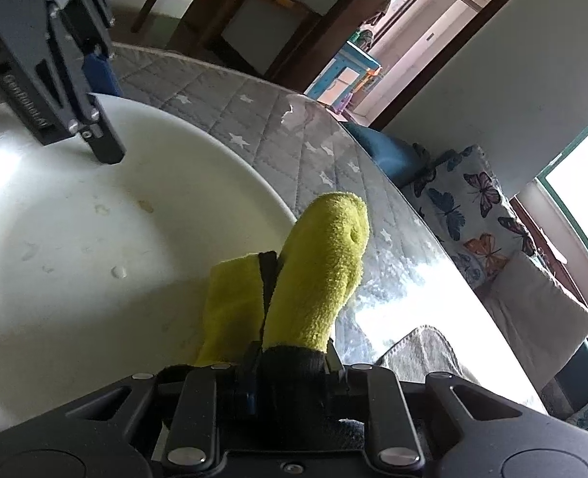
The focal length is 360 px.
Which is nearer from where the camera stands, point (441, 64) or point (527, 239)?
point (527, 239)

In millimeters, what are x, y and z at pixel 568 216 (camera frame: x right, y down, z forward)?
(1919, -191, 2004)

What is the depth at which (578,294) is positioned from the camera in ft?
5.090

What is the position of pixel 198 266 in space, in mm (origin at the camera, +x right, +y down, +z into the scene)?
(-58, 16, 215)

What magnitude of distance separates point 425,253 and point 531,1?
6.472 feet

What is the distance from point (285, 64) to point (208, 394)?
255.1 cm

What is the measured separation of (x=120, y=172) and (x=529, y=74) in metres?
2.055

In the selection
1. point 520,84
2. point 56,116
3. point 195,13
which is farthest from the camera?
point 195,13

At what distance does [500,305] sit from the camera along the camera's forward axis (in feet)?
4.812

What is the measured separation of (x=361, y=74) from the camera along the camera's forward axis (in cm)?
326.8

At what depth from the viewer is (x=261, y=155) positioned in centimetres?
37.8

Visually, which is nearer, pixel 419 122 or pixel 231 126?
pixel 231 126

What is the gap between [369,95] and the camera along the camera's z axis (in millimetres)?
3930

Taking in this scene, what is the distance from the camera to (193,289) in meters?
0.202

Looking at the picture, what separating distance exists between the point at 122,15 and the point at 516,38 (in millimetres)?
2622

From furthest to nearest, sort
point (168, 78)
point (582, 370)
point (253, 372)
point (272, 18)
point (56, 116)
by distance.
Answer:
point (272, 18) → point (582, 370) → point (168, 78) → point (56, 116) → point (253, 372)

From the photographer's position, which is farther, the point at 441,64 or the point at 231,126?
the point at 441,64

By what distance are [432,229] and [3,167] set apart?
1.664 metres

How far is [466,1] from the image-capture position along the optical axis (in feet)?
9.871

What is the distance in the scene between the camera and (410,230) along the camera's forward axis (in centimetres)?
52.6

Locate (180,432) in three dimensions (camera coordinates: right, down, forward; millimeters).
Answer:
(-22, 37, 60)

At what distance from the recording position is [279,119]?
48.8 centimetres

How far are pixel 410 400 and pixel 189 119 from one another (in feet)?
1.072
